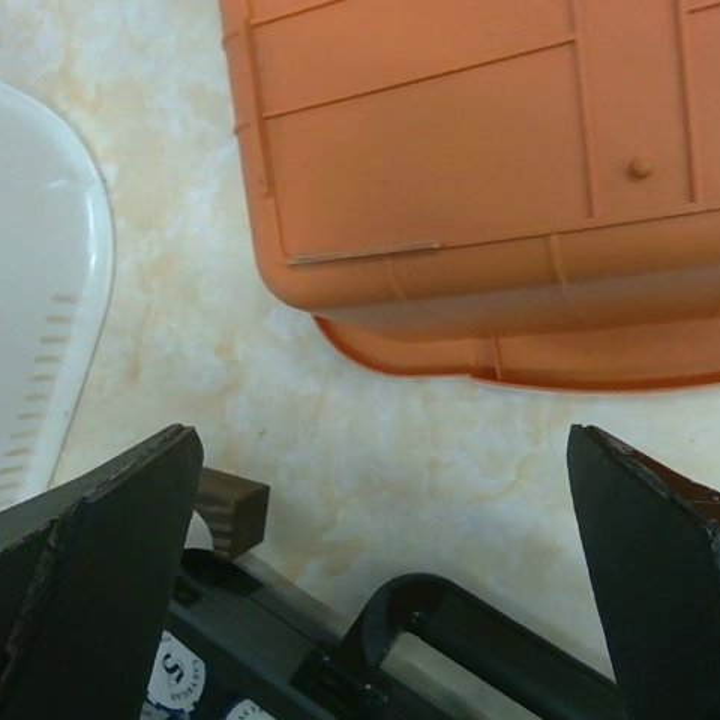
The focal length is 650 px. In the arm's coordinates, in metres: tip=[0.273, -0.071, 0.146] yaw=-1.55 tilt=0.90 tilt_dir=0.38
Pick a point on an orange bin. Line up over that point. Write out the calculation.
Orange bin: pixel (593, 194)
Going straight down, the gripper lands at: (510, 393)
Error right in the image ≈ 0.042 m
Error up in the image ≈ 0.059 m
Image right, in the arm's axes = (cos(yaw), sin(yaw)) = (cos(-1.55), sin(-1.55)) = (0.021, -1.000)
Image up, in the arm's axes = (-sin(yaw), cos(yaw)) = (1.000, 0.021)
Move = error right * image right + error up * image up = 0.042 * (0.021, -1.000) + 0.059 * (1.000, 0.021) = (0.060, -0.041) m
New position = tip + move = (0.273, -0.071) + (0.060, -0.041) = (0.333, -0.112) m
Distance to move = sqrt(0.060^2 + (-0.041)^2) = 0.073 m
Lined up already (within 0.02 m)? 0.073 >= 0.02, so no
